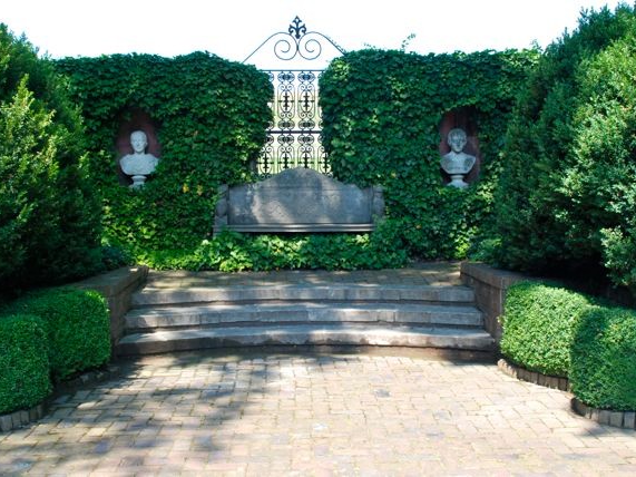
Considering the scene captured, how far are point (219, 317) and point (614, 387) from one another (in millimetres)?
4134

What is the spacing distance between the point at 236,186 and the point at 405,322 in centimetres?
418

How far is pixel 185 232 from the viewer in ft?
35.0

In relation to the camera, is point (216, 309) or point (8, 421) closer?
point (8, 421)

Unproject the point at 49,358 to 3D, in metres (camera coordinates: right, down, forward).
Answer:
(-2.10, 0.94, 5.57)

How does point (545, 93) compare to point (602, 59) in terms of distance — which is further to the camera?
point (545, 93)

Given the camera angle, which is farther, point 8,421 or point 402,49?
point 402,49

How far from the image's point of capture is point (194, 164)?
1059 centimetres

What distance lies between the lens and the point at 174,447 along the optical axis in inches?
180

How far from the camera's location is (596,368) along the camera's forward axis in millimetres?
4945

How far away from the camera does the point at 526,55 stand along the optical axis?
10950 mm

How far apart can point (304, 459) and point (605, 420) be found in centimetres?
219

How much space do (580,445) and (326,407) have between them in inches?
72.2

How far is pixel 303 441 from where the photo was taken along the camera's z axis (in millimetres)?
4683

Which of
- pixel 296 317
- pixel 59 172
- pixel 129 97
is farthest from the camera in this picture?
pixel 129 97

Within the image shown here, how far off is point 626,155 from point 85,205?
477 cm

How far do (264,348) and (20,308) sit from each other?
2.53 m

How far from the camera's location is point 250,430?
489 cm

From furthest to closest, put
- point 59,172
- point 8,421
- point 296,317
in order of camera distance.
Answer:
point 296,317, point 59,172, point 8,421

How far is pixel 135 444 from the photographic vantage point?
4.64 m

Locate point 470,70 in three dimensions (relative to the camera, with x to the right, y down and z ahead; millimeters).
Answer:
(2342, -2573, 10923)

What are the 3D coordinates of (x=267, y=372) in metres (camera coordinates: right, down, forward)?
(-0.46, 1.22, 6.48)

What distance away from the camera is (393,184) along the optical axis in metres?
10.9
